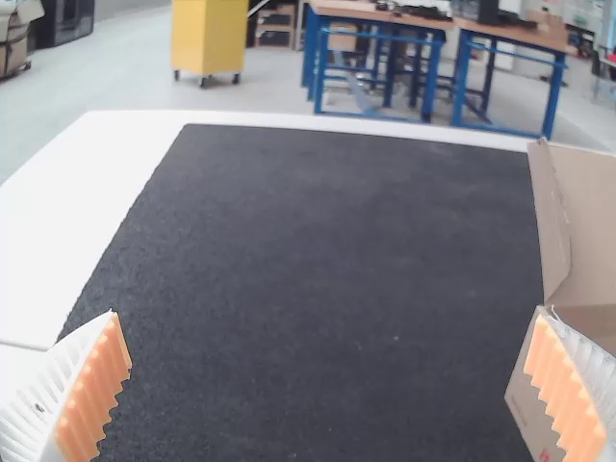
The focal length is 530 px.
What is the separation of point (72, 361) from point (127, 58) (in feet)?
19.842

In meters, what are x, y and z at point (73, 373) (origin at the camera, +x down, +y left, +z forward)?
(0.029, 0.055, 0.098)

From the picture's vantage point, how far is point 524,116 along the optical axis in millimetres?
4010

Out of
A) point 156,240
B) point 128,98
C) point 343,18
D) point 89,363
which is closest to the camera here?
point 89,363

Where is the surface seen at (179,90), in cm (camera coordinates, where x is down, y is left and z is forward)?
(-121.2, 123.3, 399.8)

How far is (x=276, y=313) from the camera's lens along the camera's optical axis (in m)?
0.461

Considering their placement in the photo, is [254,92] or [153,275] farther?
[254,92]

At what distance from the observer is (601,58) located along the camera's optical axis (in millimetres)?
5673

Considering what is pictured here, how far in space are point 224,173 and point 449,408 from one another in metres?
0.490

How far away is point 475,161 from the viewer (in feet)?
3.010

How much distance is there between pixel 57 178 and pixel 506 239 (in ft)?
2.081

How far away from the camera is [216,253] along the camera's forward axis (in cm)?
54.3

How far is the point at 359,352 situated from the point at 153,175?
1.445ft

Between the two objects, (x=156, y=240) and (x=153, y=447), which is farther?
(x=156, y=240)

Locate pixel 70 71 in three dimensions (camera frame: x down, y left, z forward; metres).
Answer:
(-1.800, 2.780, 4.736)

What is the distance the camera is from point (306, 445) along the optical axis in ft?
1.088

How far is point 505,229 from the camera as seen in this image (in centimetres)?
67.2

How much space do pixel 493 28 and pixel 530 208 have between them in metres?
2.159

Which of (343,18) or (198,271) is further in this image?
(343,18)

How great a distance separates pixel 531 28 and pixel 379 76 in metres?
1.599

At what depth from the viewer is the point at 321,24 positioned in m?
2.655

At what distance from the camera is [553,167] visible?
33.8cm

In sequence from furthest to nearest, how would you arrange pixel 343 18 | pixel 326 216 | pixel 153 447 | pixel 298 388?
pixel 343 18 > pixel 326 216 > pixel 298 388 > pixel 153 447
